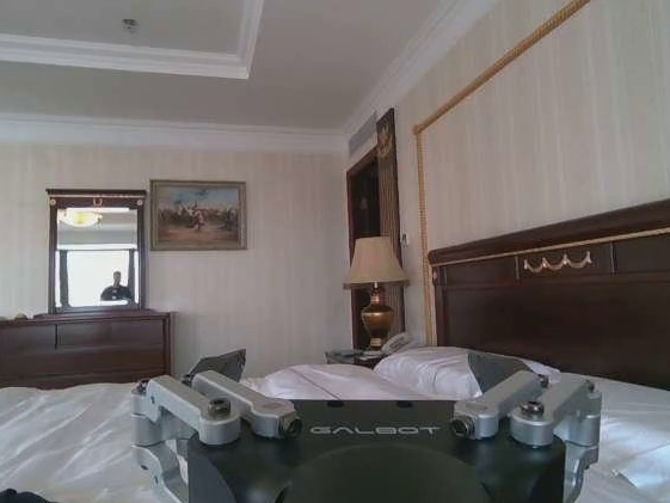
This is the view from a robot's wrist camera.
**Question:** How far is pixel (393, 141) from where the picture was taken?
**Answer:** 130.5 in.

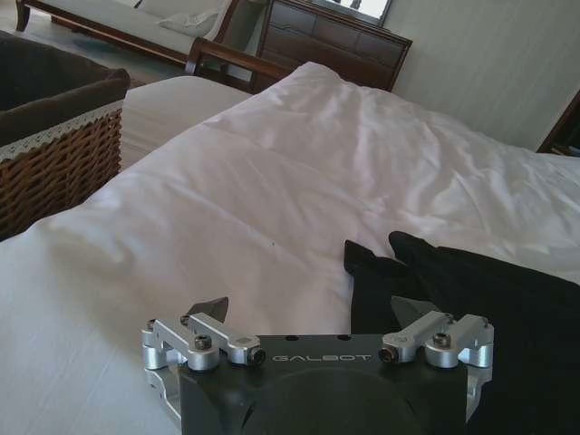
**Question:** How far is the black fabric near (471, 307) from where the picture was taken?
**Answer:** 12.7 in.

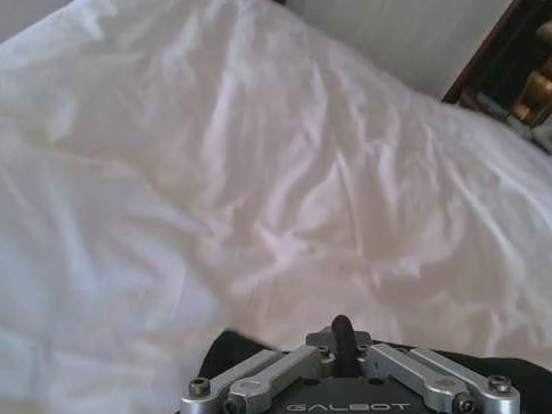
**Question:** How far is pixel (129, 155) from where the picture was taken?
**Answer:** 19.3 in.

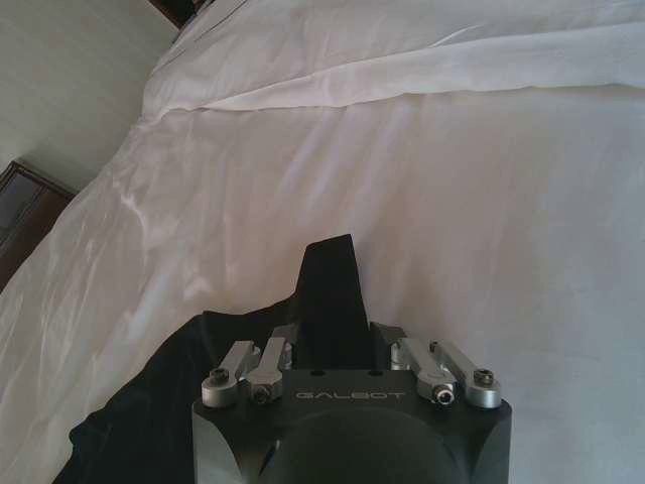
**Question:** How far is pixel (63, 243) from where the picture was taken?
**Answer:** 42.0 in.

